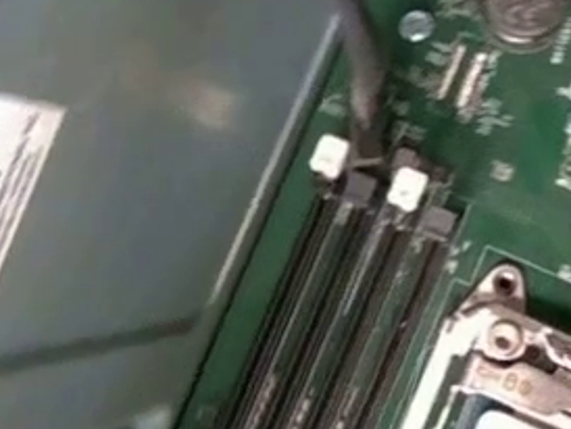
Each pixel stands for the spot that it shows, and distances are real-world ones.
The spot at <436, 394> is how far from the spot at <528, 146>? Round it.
Around 0.07 m.

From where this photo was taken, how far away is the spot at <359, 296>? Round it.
Around 0.21 m.

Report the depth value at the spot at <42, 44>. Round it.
Around 0.11 m.

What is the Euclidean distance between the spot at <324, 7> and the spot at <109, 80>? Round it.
Around 0.08 m.

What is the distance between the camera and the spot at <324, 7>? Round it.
Around 0.20 m.

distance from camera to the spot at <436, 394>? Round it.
Around 0.20 m.

